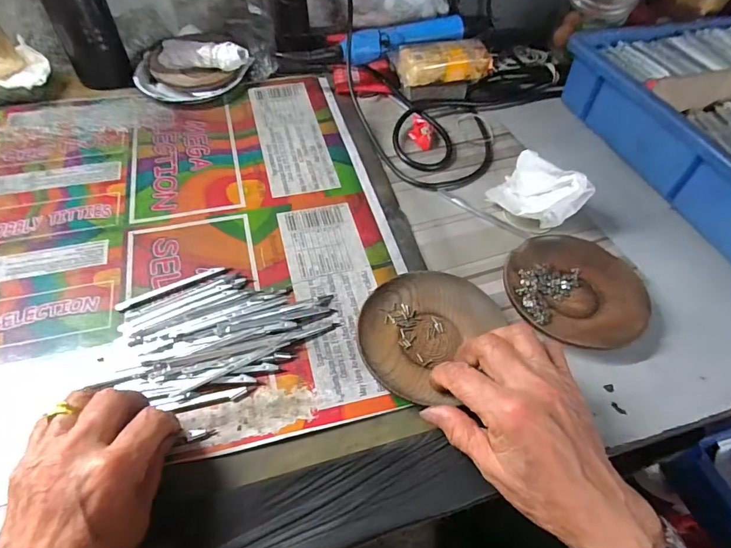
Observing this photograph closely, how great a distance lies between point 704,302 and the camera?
1.312 feet

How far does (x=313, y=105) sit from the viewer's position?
544 millimetres

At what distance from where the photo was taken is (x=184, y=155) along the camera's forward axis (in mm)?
474

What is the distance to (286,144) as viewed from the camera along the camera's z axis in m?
0.49

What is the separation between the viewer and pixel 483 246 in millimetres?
414

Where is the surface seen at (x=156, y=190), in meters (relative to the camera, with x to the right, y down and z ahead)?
(-0.212, -0.084, 0.438)

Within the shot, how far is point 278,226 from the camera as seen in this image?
0.41 m

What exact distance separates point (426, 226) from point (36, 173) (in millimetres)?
400

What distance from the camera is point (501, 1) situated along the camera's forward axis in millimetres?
614

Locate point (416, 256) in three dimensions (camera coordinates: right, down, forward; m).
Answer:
(0.047, -0.016, 0.404)

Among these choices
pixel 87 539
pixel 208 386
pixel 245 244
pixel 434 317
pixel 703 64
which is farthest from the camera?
pixel 703 64

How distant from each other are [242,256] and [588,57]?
447 mm

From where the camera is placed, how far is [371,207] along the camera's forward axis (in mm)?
436

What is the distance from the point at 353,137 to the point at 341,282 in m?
0.21

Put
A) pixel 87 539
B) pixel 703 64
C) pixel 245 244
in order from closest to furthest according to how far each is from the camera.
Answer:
pixel 87 539, pixel 245 244, pixel 703 64

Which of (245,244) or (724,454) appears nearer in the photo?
(245,244)

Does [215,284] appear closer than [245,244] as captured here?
Yes

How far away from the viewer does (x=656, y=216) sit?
0.46 metres

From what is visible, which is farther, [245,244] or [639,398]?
[245,244]

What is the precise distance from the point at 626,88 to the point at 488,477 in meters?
0.44

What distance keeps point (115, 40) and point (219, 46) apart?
12.7cm

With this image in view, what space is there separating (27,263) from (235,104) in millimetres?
292

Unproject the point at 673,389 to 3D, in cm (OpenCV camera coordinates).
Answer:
(23.7, 8.9, 33.8)
